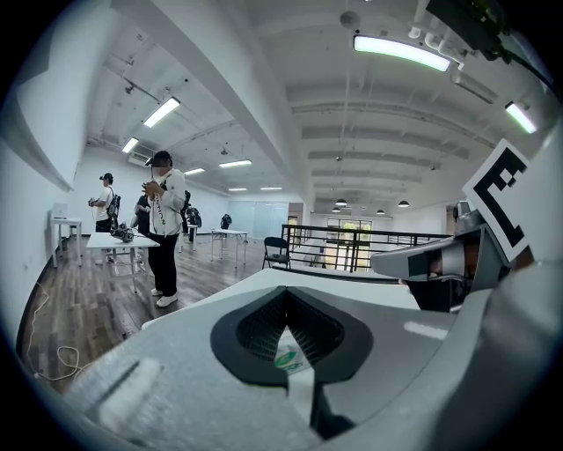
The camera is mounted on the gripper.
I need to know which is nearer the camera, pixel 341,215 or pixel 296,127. pixel 296,127
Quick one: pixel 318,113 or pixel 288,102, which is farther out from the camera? pixel 318,113
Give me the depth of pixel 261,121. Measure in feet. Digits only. 4
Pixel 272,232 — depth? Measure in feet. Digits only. 18
